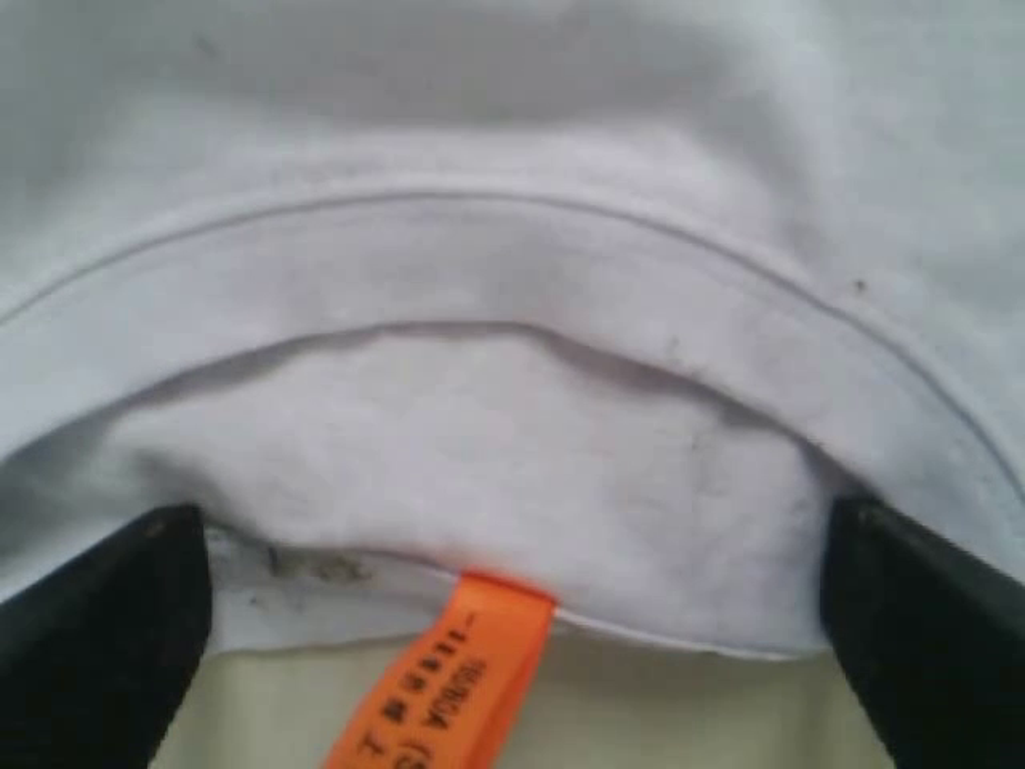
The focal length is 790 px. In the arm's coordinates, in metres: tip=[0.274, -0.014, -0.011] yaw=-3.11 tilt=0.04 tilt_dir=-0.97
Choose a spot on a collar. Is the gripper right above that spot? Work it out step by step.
Collar: pixel (482, 265)
Spot straight below the gripper: (520, 559)
Gap right in the picture: about -0.006 m
Gap up in the picture: about 0.044 m
Picture right, in the arm's axes = (cos(yaw), sin(yaw)) = (cos(-3.11), sin(-3.11)) = (-1.000, -0.032)
Picture up, in the arm's axes = (-sin(yaw), cos(yaw)) = (0.032, -1.000)
Move = gap right * picture right + gap up * picture up = -0.006 * (-1.000, -0.032) + 0.044 * (0.032, -1.000) = (0.007, -0.044) m
New position = tip + move = (0.274, -0.014) + (0.007, -0.044) = (0.281, -0.058) m
Length of the move = sqrt(0.007^2 + (-0.044)^2) = 0.045 m
Lined up (within 0.02 m)? 0.045 >= 0.02, so no
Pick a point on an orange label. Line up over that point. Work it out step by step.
Orange label: pixel (457, 681)
Spot straight below the gripper: (520, 559)
Gap right in the picture: about -0.007 m
Gap up in the picture: about 0.001 m
Picture right, in the arm's axes = (cos(yaw), sin(yaw)) = (cos(-3.11), sin(-3.11)) = (-1.000, -0.032)
Picture up, in the arm's axes = (-sin(yaw), cos(yaw)) = (0.032, -1.000)
Move = gap right * picture right + gap up * picture up = -0.007 * (-1.000, -0.032) + 0.001 * (0.032, -1.000) = (0.007, -0.001) m
New position = tip + move = (0.274, -0.014) + (0.007, -0.001) = (0.281, -0.015) m
Length of the move = sqrt(0.007^2 + (-0.001)^2) = 0.007 m
Lined up before the move (within 0.02 m)? 0.007 < 0.02, so yes
